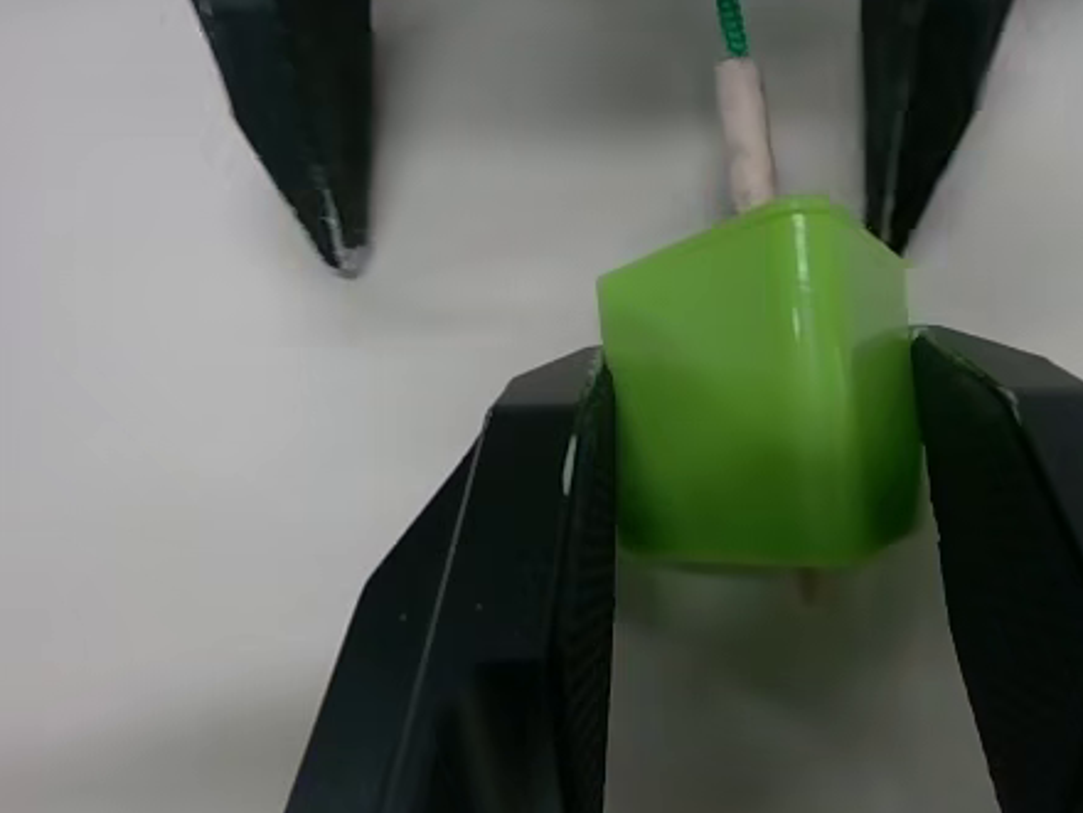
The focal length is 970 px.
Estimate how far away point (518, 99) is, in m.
0.120
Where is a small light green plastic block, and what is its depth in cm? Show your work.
Position in the image: (756, 338)
Edges: (745, 214), (775, 565)
Apparent size = √((775 - 745)² + (565 - 214)²) = 352 px
Actual size ≈ 3.0 cm
Distance = focal length · actual size / apparent size = 970 · 3.0 / 352 = 8.3 cm
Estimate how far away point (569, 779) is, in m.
0.065
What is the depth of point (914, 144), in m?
0.102
